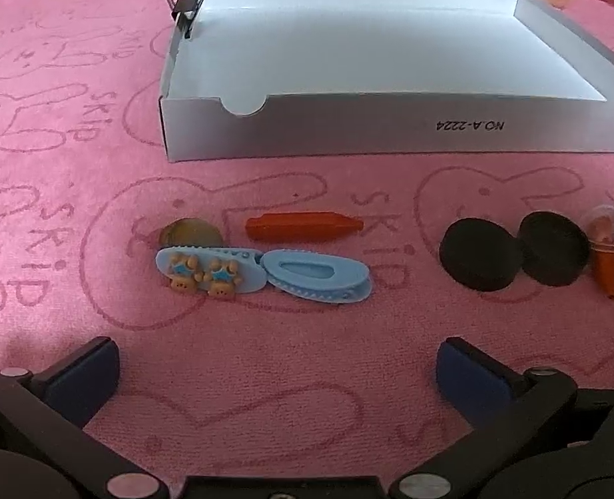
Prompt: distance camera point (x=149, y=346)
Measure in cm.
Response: Maybe 16.3 cm.

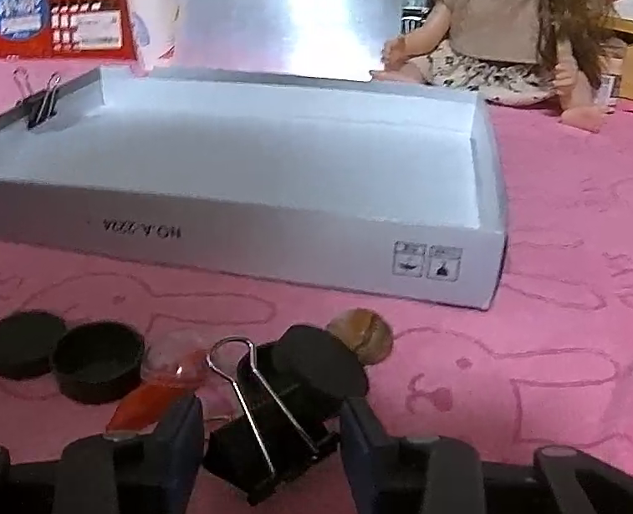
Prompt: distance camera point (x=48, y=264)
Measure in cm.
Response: Maybe 27.1 cm.

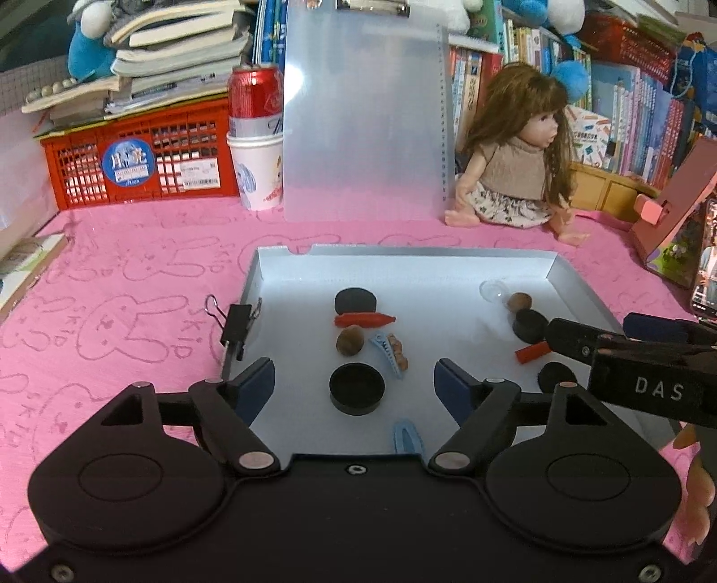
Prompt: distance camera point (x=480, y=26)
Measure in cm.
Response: Maybe 40.0 cm.

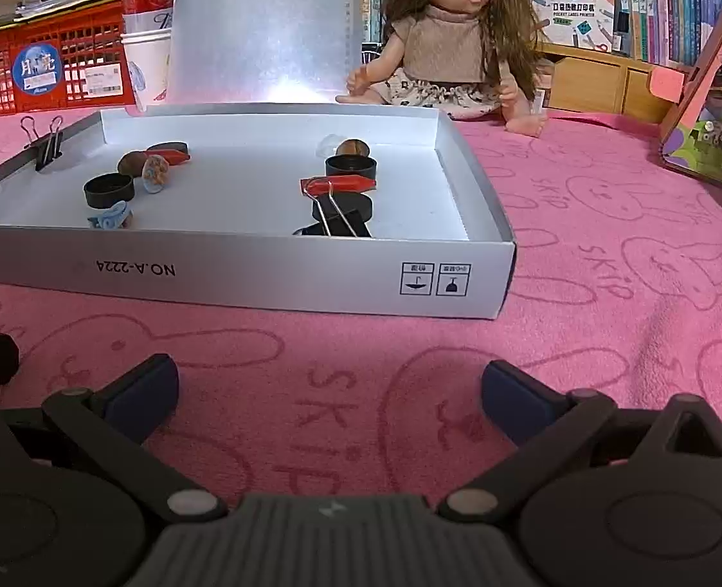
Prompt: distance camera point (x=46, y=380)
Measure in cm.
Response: Maybe 15.2 cm.

